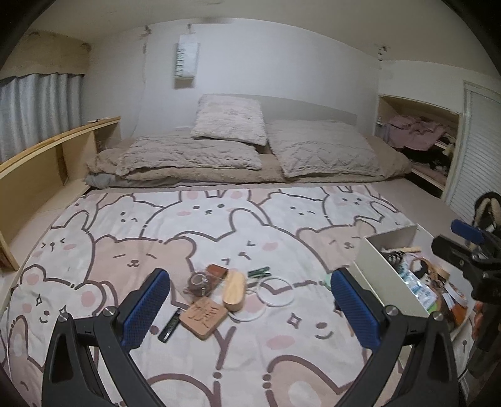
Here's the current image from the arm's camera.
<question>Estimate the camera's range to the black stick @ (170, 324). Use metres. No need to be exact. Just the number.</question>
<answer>0.29</answer>
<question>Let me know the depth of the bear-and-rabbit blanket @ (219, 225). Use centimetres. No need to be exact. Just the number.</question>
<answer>57</answer>
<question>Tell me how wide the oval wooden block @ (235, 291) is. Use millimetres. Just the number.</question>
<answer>46</answer>
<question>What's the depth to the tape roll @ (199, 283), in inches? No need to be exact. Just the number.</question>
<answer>14</answer>
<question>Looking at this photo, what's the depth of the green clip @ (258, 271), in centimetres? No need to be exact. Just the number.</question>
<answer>41</answer>
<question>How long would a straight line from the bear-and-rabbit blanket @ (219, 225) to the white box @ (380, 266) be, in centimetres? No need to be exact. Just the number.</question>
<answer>44</answer>
